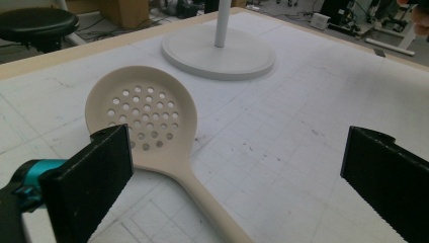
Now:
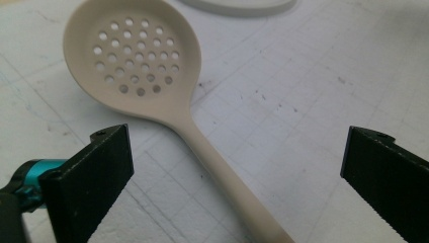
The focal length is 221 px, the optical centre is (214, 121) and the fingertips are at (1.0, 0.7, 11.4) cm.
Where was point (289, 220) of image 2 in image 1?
out of view
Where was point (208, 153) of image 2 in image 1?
[206, 199]
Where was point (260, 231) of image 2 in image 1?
out of view
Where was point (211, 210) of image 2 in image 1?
out of view
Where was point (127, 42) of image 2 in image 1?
[136, 105]
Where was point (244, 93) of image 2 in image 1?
[234, 146]
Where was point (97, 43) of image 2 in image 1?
[111, 107]
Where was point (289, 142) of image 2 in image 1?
[275, 187]
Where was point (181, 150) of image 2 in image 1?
[182, 198]
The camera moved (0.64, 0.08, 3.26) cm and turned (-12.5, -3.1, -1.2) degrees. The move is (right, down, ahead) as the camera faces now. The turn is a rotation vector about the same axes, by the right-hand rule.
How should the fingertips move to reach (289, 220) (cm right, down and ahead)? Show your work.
Match in image 1: out of view, so can't triangulate
Estimated depth: about 14.2 cm
Right of the camera = (x - centre x) * depth / focal length = (289 - 214) * 14.2 / 221 = 4.8 cm
Down from the camera = (y - centre y) * depth / focal length = (220 - 121) * 14.2 / 221 = 6.4 cm
Offset = (right, down, depth) - fingertips = (4.8, 6.4, 14.2) - (1.0, 0.7, 11.4) = (3.8, 5.7, 2.8) cm
Between the fingers? no
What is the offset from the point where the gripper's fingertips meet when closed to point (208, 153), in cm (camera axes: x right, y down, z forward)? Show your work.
Match in image 1: (206, 199)
Lens distortion: small
Without the rotation = (206, 199) rotated by (12.5, 3.1, 1.2) degrees = (217, 148)
Disparity in x = 217 - 208 = 9 px, too small to triangulate
Estimated depth: about 15.8 cm
Right of the camera = (x - centre x) * depth / focal length = (208 - 214) * 15.8 / 221 = -0.4 cm
Down from the camera = (y - centre y) * depth / focal length = (153 - 121) * 15.8 / 221 = 2.3 cm
Offset = (right, down, depth) - fingertips = (-0.4, 2.3, 15.8) - (1.0, 0.7, 11.4) = (-1.4, 1.6, 4.4) cm
Between the fingers? no
